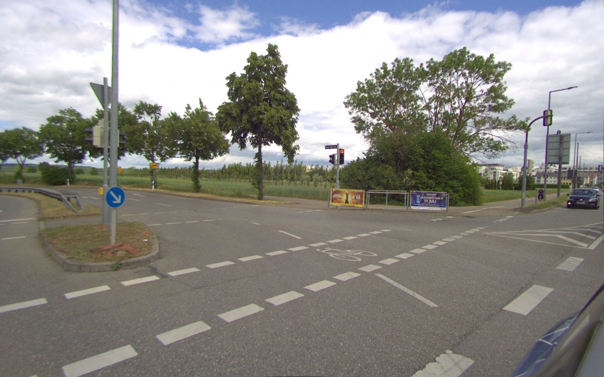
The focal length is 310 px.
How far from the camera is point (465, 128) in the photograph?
97.4 ft

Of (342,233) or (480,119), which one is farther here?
(480,119)

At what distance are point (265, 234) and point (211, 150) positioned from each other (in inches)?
848

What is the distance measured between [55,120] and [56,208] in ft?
135

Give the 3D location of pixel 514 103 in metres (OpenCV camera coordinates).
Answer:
(18.97, -6.89, 27.31)

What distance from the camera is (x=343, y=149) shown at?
680 inches

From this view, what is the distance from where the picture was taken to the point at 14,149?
48.7m

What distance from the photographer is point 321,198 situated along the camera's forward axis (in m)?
25.4

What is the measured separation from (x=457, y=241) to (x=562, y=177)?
39256mm

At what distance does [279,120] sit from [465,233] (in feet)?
47.2

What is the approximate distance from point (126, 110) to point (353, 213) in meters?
39.6

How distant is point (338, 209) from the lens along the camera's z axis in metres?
16.3

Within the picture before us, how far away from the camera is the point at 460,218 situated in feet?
44.5

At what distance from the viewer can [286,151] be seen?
21380 millimetres

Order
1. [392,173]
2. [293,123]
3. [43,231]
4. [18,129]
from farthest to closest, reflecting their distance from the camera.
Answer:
1. [18,129]
2. [293,123]
3. [392,173]
4. [43,231]

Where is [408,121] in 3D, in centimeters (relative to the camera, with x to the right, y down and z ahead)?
(928, -513, 2624)

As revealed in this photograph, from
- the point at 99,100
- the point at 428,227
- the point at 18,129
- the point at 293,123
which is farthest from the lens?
the point at 18,129

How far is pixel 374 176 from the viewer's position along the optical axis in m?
23.2

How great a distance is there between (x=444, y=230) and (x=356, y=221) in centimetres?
312

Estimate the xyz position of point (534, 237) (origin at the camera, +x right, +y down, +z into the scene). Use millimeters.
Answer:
(6891, 1465, 9082)

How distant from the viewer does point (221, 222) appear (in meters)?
11.5

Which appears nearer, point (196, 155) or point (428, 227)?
point (428, 227)

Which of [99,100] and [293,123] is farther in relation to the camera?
[293,123]
